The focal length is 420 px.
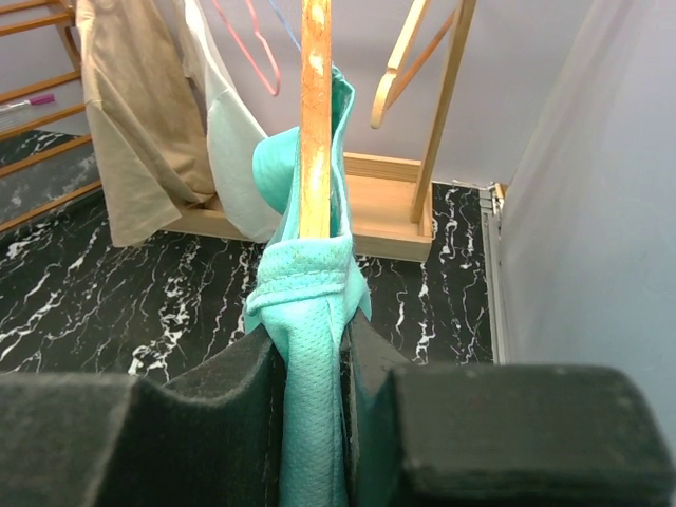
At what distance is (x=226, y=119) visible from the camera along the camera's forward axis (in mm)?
458

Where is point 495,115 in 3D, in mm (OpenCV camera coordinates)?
(304, -274, 799)

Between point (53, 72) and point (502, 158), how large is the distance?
0.953 metres

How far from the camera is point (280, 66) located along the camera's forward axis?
0.803m

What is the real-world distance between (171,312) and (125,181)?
9.10 inches

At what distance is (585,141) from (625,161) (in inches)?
4.84

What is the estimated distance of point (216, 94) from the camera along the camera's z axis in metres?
0.440

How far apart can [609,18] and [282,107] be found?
57.4 centimetres

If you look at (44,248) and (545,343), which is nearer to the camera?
(545,343)

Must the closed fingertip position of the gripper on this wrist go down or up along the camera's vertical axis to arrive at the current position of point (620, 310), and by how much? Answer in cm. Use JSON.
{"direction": "down", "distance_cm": 3.3}

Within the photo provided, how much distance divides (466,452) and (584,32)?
782mm

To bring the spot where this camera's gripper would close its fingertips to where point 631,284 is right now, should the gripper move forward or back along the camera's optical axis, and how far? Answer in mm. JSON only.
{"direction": "forward", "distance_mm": 227}

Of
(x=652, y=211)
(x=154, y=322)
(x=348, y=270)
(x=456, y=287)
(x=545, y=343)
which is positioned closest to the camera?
(x=348, y=270)

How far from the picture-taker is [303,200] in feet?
0.372

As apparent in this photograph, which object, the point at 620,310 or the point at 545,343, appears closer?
the point at 620,310

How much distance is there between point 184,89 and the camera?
78.8 centimetres

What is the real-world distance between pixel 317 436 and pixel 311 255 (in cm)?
4.3

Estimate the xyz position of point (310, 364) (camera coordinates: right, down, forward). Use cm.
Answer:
(-0.7, 2.6, 10.1)

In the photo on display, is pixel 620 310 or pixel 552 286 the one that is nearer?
pixel 620 310

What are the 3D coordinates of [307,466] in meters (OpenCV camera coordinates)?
(-0.007, 0.049, 0.096)

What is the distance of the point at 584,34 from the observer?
2.037ft

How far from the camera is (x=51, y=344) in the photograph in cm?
61.9

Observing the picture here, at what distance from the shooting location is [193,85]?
834 mm

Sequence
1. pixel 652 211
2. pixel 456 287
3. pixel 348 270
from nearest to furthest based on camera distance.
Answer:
pixel 348 270 → pixel 652 211 → pixel 456 287

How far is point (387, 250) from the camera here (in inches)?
29.28

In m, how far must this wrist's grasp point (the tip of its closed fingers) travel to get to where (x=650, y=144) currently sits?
0.401

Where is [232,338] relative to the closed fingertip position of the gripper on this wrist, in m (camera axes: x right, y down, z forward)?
(-0.155, 0.108, 0.490)
